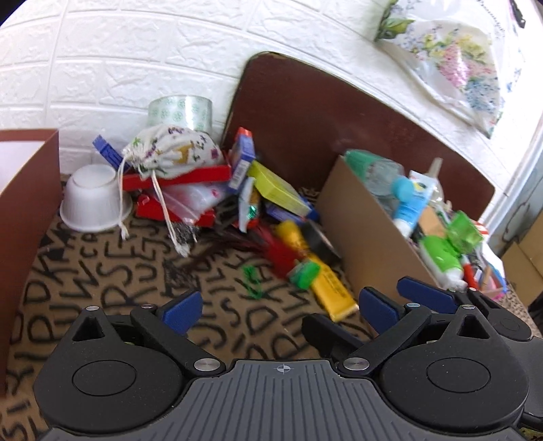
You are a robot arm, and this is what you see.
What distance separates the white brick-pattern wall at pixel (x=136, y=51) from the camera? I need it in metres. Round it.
0.25 metres

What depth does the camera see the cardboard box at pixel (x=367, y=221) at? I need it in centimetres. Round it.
35 centimetres

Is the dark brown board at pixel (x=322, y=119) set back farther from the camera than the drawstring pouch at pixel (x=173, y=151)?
Yes

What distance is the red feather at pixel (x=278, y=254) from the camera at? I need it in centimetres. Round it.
32 centimetres

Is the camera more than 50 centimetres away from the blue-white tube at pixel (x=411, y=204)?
No

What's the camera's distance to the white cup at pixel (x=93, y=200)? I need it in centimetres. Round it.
25 centimetres

